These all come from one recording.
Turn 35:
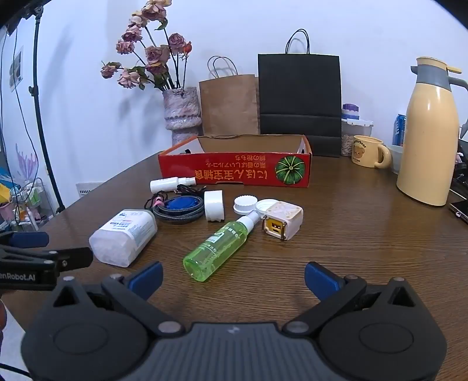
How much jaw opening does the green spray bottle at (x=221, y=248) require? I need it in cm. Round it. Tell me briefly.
3 cm, roughly.
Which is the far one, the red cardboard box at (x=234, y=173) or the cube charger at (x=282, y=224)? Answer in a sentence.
It would be the red cardboard box.
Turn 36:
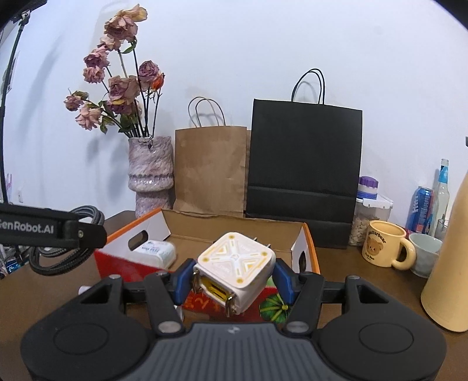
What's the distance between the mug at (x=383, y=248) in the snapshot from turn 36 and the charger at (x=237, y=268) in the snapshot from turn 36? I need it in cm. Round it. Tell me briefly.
~41 cm
